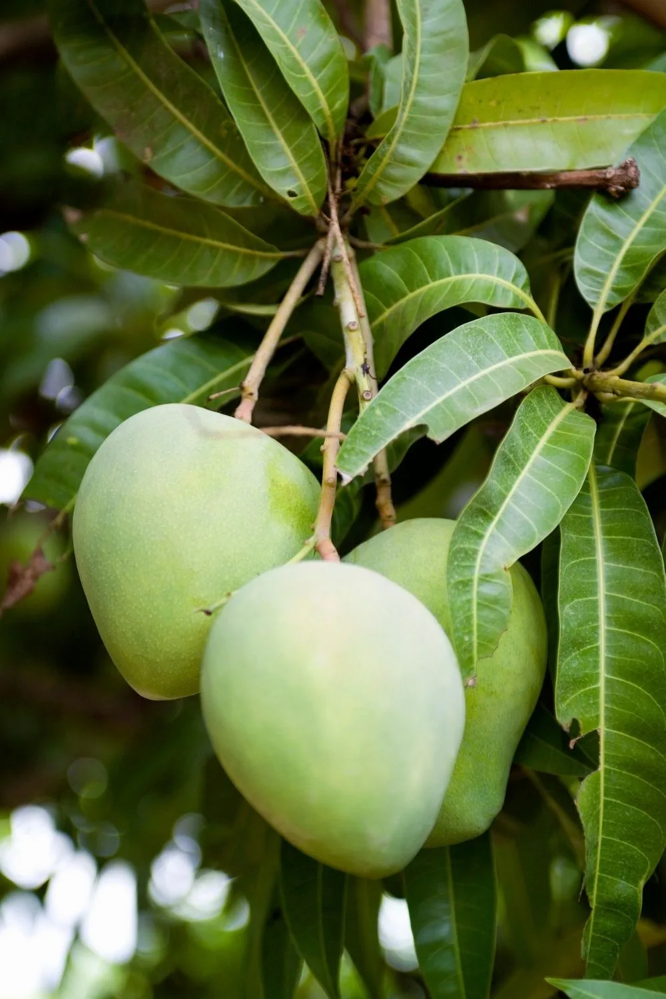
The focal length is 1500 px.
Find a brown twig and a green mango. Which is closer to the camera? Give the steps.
Brown twig: pixel (546, 181), depth ≈ 59.8 cm
Green mango: pixel (492, 683), depth ≈ 50.0 cm
Depths: 50.0 < 59.8
Closer to the camera: green mango
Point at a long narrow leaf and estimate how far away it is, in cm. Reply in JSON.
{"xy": [514, 515], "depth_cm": 49.0}
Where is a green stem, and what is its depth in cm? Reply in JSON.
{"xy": [381, 457], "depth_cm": 54.1}
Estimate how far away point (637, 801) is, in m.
0.500
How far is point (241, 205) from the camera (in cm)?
62.7
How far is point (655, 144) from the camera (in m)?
0.574
